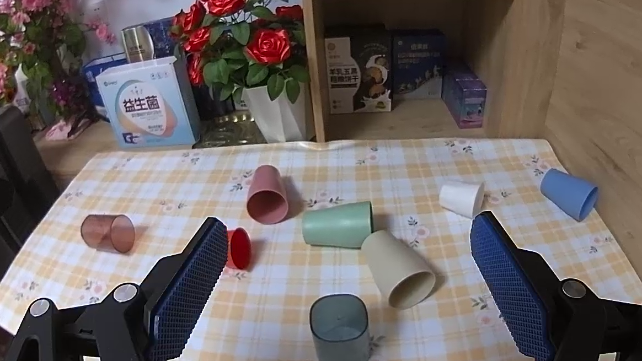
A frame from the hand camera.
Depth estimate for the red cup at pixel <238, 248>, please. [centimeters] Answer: about 48.0 centimeters
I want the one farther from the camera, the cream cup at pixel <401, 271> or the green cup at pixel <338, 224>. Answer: the green cup
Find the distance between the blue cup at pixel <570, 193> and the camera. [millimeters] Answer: about 510 millimeters
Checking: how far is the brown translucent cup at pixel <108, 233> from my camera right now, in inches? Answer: about 18.1 inches
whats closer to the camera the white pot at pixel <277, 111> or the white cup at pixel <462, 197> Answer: the white cup
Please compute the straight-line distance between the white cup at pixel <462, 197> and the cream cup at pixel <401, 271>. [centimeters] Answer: about 19.8 centimeters
